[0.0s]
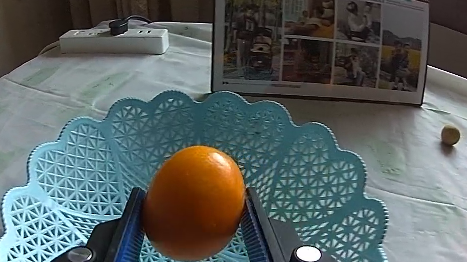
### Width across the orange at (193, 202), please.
about 3.6 cm

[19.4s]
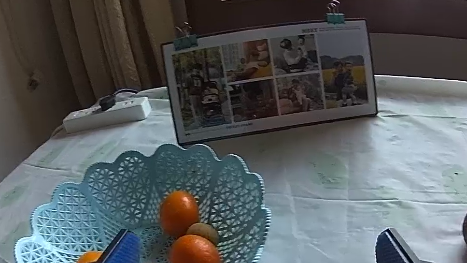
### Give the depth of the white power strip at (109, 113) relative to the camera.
about 50.1 cm

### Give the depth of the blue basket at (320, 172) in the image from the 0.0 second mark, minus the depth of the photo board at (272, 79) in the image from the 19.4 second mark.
-19.7 cm

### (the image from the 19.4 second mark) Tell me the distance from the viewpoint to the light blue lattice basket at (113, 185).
about 28.2 cm

